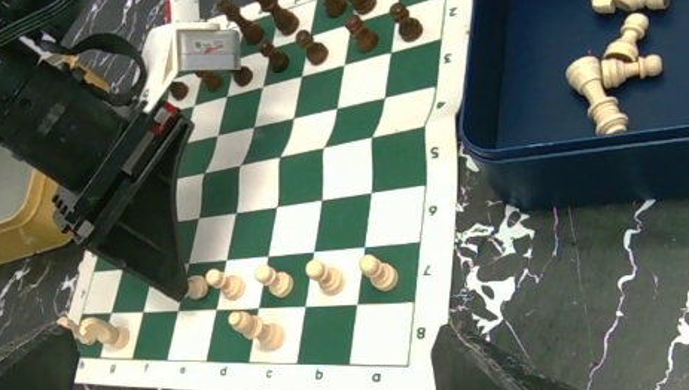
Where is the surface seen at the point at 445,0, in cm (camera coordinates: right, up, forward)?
(6.7, 13.0, 45.8)

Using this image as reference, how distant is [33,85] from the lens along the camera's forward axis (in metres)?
0.343

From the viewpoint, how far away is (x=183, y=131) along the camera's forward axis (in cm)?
38.7

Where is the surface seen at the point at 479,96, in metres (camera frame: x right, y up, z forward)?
(0.072, 0.052, 0.364)

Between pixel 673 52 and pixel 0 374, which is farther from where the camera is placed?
pixel 673 52

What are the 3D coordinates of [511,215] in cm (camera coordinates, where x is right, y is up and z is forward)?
(9.0, -1.2, 36.3)

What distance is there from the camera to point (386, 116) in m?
0.438

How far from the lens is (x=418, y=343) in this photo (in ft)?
1.159

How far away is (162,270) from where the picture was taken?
0.411 m

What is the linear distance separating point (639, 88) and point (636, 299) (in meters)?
0.115

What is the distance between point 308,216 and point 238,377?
0.115m

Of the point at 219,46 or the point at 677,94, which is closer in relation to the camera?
the point at 677,94

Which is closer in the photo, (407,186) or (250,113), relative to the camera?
(407,186)

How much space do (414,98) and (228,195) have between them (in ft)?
0.503

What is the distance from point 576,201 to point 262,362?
205 mm

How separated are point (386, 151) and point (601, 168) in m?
0.145

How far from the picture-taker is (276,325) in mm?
401

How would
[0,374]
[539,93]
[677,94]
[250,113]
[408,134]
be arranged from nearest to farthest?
1. [0,374]
2. [677,94]
3. [539,93]
4. [408,134]
5. [250,113]

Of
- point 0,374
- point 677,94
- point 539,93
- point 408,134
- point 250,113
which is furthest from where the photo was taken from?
point 250,113

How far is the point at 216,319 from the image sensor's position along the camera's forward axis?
0.433 meters

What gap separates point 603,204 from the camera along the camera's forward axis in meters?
0.340

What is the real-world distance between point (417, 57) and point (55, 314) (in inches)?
14.32

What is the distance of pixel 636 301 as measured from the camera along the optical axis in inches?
12.25
